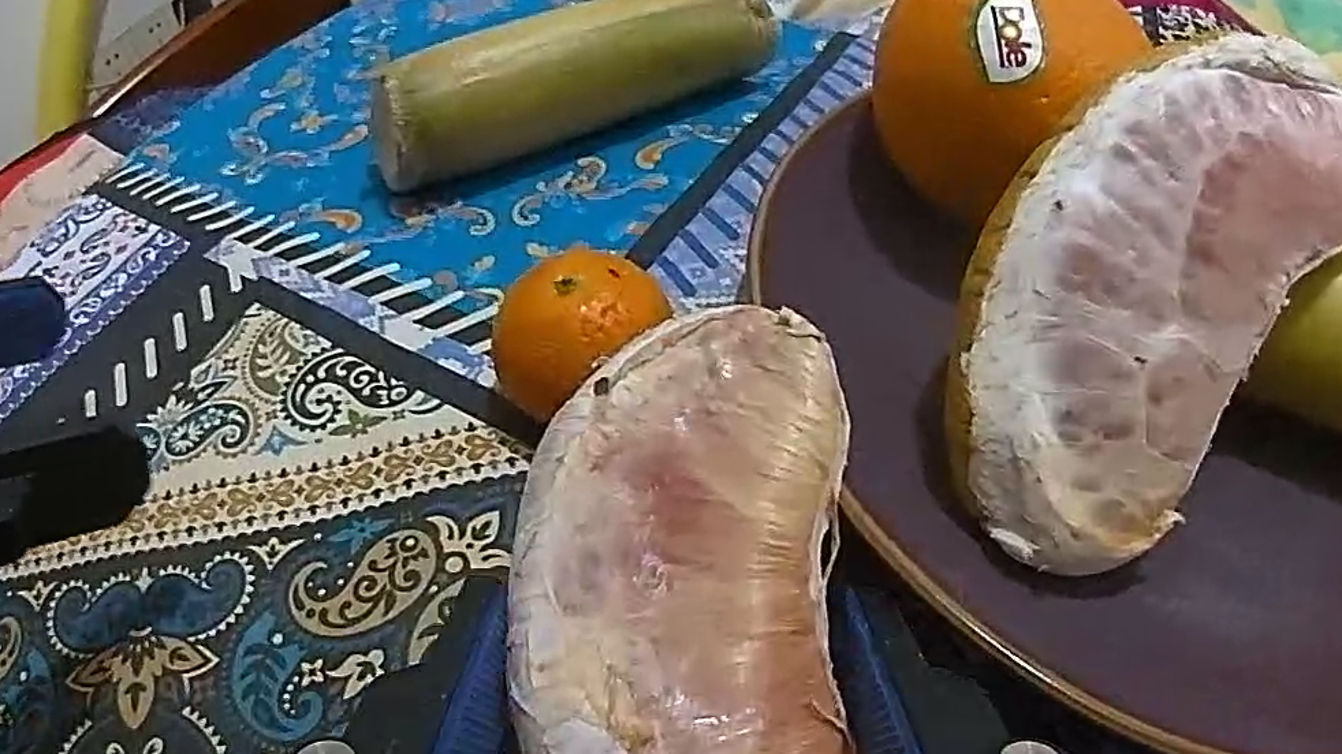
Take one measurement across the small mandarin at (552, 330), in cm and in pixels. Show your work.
Real size ≈ 3.1 cm
Opposite edges: (498, 375), (635, 263)
Size in pixels = √((635 - 498)² + (375 - 263)²) = 177 px
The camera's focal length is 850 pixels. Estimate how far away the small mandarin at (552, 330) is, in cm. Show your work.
Depth = focal length · real size / size in pixels = 850 · 3.1 / 177 = 14.9 cm
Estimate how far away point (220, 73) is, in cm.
52.6
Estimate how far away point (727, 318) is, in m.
0.124
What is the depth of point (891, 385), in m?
0.147
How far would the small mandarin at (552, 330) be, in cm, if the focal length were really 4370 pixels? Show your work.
Depth = focal length · real size / size in pixels = 4370 · 3.1 / 177 = 76.5 cm
